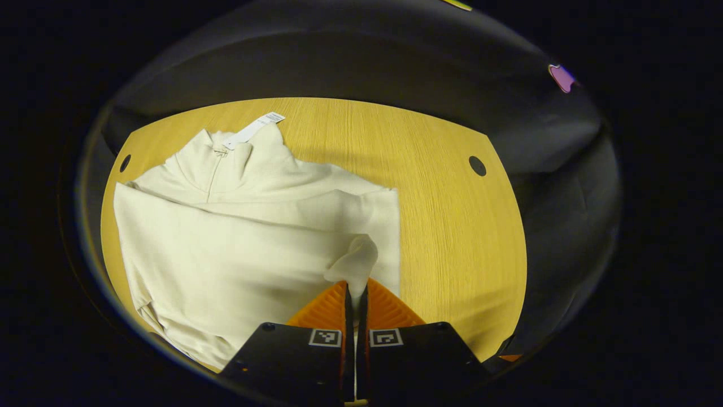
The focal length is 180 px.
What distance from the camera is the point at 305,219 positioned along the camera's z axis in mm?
207

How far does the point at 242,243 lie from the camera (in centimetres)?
18.0

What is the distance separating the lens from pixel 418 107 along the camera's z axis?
330mm

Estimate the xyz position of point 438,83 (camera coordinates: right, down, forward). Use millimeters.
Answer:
(154, -279, 252)

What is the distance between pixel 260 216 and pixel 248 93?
0.289 m

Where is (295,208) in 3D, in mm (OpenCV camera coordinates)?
(-79, 0, 209)

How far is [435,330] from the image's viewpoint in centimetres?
6.4

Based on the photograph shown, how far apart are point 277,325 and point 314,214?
15.6cm

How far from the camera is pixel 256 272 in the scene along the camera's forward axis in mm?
171

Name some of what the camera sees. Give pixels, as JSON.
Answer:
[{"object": "white tag", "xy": [254, 129]}]

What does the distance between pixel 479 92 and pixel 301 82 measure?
0.357 meters

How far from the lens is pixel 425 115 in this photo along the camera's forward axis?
0.350 metres

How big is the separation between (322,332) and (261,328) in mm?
32

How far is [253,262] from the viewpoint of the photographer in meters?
0.174

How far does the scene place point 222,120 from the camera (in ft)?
0.821
